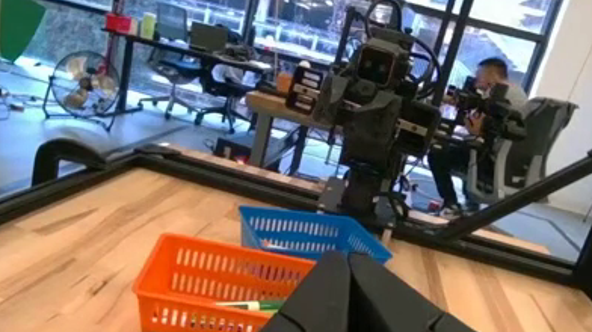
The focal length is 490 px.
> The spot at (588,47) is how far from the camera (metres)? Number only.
3.553
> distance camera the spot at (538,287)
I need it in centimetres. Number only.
69.1
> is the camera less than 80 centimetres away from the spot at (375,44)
yep
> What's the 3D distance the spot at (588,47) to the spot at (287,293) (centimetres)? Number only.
388.4
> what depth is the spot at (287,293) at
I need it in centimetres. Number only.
46.3
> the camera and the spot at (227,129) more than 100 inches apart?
yep
